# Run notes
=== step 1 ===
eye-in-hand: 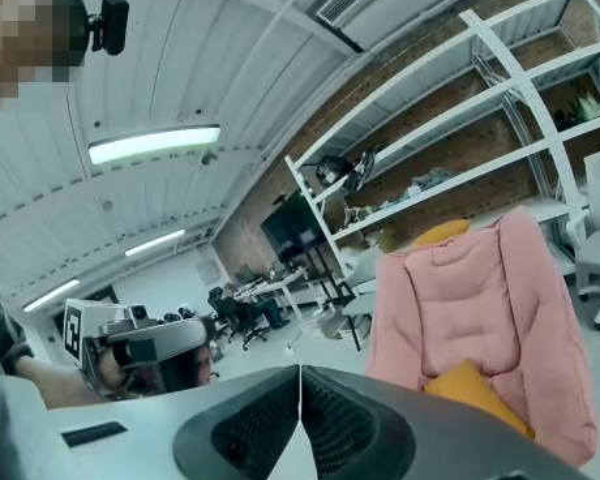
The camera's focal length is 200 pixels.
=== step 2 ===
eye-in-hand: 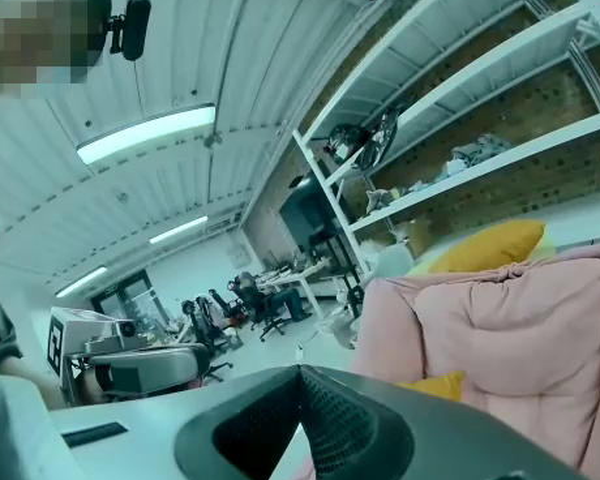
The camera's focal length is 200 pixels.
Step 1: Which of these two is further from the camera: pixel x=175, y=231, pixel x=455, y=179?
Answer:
pixel x=175, y=231
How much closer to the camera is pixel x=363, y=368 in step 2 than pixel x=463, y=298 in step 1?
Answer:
0.23 metres
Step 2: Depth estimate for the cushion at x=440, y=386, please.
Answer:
0.25 metres
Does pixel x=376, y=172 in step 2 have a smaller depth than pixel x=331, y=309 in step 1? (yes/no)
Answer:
yes
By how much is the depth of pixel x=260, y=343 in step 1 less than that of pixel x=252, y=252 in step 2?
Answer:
2.67 metres
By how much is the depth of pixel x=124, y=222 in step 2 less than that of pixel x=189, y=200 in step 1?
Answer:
0.76 metres
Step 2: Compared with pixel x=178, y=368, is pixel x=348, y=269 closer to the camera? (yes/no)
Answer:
no
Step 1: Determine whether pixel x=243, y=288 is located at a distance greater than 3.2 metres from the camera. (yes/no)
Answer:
yes
